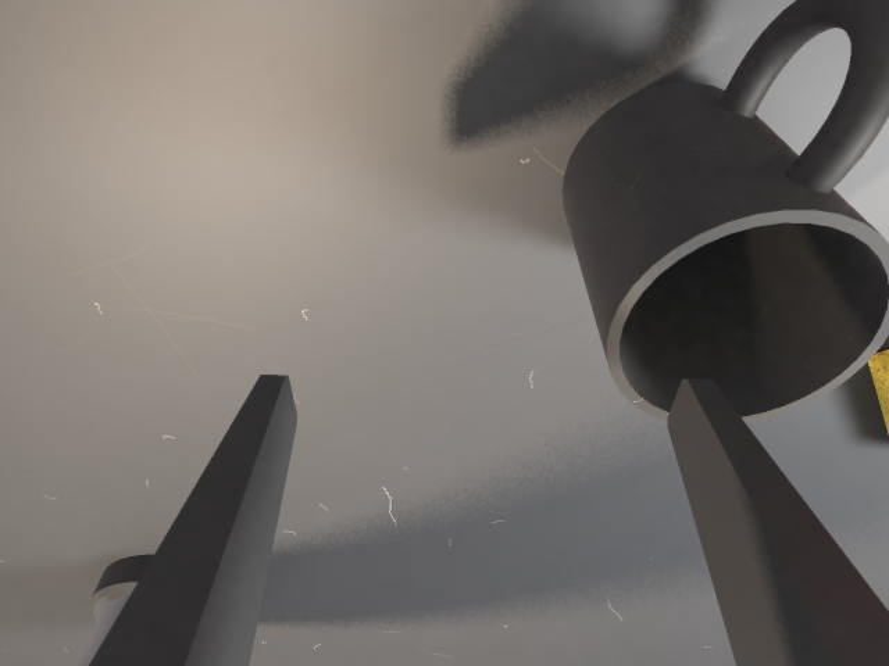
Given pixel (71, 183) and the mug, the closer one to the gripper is the mug.
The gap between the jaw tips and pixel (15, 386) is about 0.24 m.
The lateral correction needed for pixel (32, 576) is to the left.
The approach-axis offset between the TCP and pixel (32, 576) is 0.09 m.
